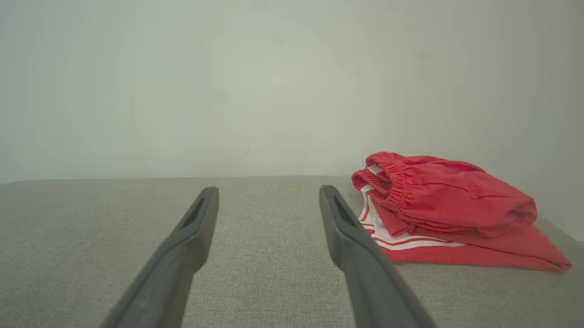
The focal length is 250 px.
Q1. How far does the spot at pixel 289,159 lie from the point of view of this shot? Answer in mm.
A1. Estimated at 623mm.

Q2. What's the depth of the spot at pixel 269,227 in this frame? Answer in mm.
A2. 308mm, roughly.

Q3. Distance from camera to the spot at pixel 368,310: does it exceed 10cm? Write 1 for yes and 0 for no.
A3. 0

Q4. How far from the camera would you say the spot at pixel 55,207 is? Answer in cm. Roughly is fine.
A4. About 36cm.

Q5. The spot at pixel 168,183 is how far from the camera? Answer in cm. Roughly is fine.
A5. 45cm or so.

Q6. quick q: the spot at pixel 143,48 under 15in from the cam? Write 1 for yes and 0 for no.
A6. 0

